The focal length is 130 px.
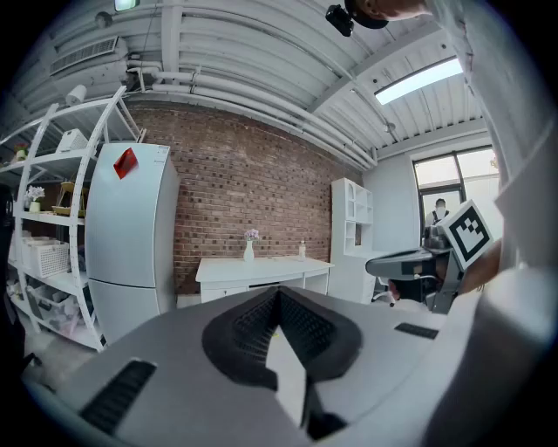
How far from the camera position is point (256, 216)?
1.493 meters

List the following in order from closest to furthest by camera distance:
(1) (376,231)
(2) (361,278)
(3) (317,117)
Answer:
(2) (361,278) → (3) (317,117) → (1) (376,231)

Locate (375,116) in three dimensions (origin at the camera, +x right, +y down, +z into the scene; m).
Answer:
(1.625, -1.780, 1.578)

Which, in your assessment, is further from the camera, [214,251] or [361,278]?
[361,278]

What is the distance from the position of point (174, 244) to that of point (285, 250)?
1.242m

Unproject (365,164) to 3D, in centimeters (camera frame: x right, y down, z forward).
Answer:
(187.2, -123.7, 243.1)

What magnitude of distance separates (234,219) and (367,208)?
235.9 centimetres

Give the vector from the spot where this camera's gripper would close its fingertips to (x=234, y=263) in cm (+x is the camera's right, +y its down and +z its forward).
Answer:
(-41.6, 32.3, 102.5)

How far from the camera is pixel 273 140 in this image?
1647 mm

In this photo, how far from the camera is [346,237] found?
183.2 cm

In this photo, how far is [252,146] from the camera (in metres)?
1.496

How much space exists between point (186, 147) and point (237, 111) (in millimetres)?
814

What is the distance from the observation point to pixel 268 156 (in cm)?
159.8

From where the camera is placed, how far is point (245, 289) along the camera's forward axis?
2.807ft

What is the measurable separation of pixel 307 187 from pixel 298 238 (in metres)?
0.764

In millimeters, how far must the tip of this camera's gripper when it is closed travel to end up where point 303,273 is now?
1100

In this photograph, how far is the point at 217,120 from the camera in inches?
50.47

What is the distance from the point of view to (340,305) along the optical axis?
0.218 feet

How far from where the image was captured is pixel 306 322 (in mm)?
68

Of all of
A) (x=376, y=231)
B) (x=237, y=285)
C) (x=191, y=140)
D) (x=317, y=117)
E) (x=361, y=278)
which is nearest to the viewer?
(x=237, y=285)

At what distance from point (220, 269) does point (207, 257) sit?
0.406 meters

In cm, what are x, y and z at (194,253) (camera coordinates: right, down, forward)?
(-82.9, 31.4, 115.5)

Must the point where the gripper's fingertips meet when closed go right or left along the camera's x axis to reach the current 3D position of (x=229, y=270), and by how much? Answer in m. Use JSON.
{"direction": "left", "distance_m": 0.379}

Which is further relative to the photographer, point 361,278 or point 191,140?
point 361,278

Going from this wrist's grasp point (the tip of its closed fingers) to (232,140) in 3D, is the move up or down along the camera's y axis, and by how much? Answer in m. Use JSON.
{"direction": "up", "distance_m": 1.021}

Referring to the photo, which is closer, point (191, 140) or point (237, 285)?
point (237, 285)

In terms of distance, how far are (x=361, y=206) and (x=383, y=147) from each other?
1682mm
